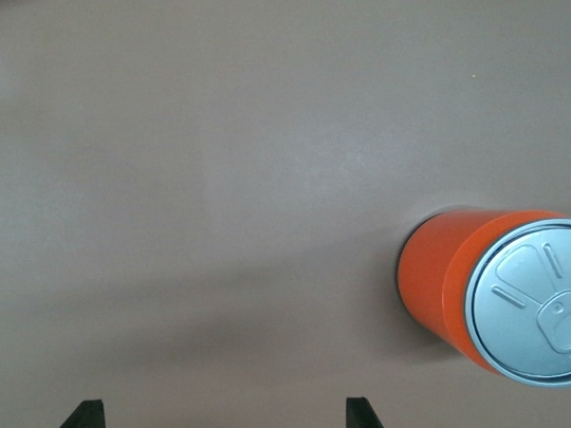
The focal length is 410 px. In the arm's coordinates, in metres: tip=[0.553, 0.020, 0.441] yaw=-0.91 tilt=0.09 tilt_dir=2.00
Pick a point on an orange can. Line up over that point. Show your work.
Orange can: pixel (503, 297)
Going straight down, the gripper lands at: (270, 266)
Gap right in the image ≈ 0.235 m
Gap up in the image ≈ -0.008 m
Image right, in the arm's axes = (cos(yaw), sin(yaw)) = (cos(-0.91), sin(-0.91)) = (0.614, -0.790)
Image up, in the arm's axes = (-sin(yaw), cos(yaw)) = (0.790, 0.614)
Move = gap right * image right + gap up * image up = 0.235 * (0.614, -0.790) + (-0.008) * (0.790, 0.614) = (0.138, -0.191) m
Target = tip + move = (0.553, 0.020) + (0.138, -0.191) = (0.691, -0.171) m
Length of the move = sqrt(0.138^2 + (-0.191)^2) = 0.236 m
Lined up before moving (within 0.02 m)? 0.236 >= 0.02, so no
